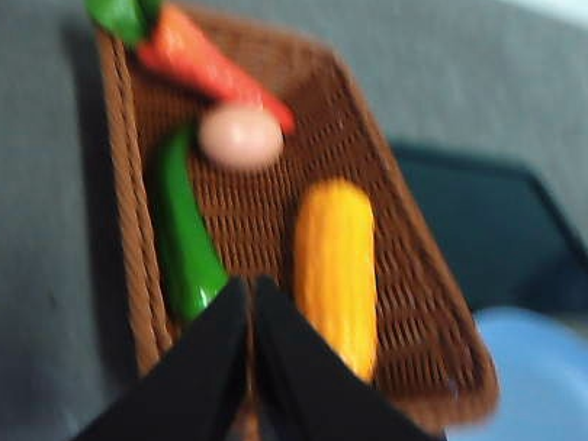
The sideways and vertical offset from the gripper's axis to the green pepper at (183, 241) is 36 mm to the left and 99 mm down.
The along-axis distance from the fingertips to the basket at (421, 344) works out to 202 mm.
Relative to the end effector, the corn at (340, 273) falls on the right.
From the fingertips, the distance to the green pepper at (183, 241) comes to 221 mm.
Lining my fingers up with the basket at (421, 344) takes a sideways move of 95 mm to the right.
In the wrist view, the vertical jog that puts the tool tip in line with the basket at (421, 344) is 170 mm down.
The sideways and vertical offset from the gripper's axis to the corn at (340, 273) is 48 mm to the right and 125 mm down.
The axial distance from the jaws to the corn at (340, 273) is 204 mm.
